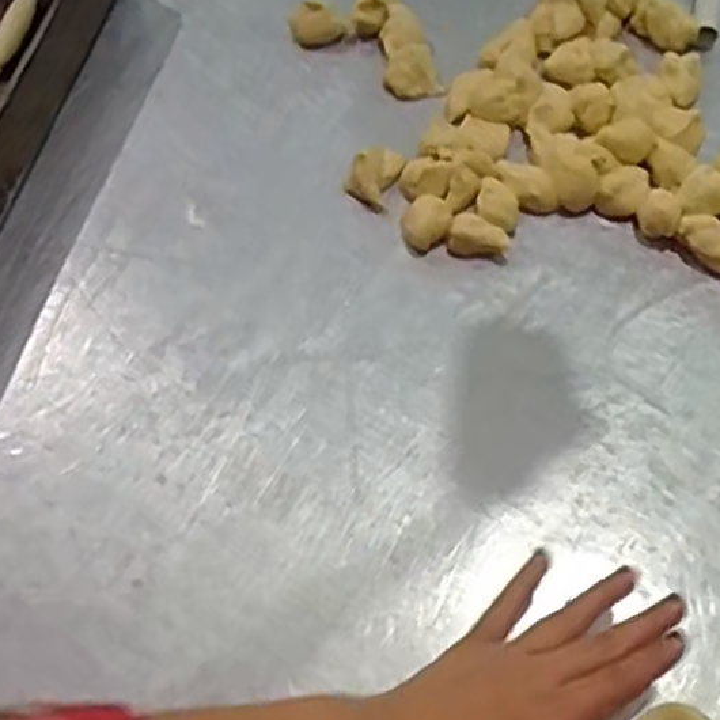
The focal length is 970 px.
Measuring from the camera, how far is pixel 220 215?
0.641 m

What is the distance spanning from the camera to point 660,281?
1.979 feet

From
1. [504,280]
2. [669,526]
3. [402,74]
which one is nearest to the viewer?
[669,526]

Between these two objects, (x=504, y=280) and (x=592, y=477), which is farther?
(x=504, y=280)

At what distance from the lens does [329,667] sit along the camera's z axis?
49.0 cm

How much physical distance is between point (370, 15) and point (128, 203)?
0.718 feet

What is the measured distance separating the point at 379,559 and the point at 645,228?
27.5cm

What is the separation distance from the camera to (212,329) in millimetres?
598

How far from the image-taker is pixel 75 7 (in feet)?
2.253

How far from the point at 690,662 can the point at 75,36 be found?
56.7 centimetres

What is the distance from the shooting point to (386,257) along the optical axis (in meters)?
0.617

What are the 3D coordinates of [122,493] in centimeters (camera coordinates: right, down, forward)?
(-13.3, 7.5, 54.5)

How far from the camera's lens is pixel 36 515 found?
54.0 cm

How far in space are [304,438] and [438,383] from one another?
0.279ft

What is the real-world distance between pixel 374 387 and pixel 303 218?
132 mm

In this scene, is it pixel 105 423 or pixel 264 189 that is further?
pixel 264 189

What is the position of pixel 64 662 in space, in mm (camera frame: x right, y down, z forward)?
(-152, 155, 494)

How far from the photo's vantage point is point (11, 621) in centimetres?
51.3

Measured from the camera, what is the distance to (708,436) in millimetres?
545

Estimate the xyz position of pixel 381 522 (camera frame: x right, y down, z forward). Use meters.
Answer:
(0.012, 0.090, 0.530)

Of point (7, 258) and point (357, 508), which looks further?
point (7, 258)

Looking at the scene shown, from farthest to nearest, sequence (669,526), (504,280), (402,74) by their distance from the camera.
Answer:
(402,74) → (504,280) → (669,526)

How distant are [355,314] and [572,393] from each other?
0.458 feet
